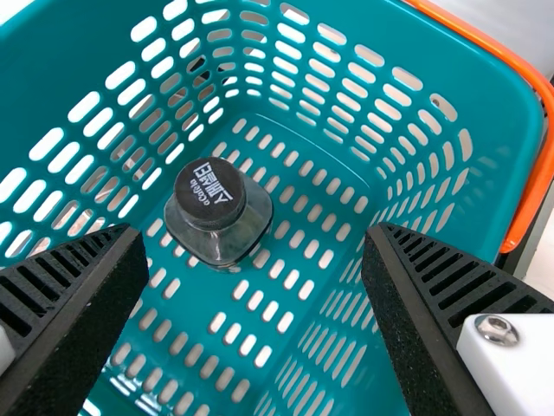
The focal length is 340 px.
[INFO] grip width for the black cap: 3.7 cm
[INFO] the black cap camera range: 18.6 cm
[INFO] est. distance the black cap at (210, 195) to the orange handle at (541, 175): 16.4 cm
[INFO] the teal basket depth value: 30.6 cm
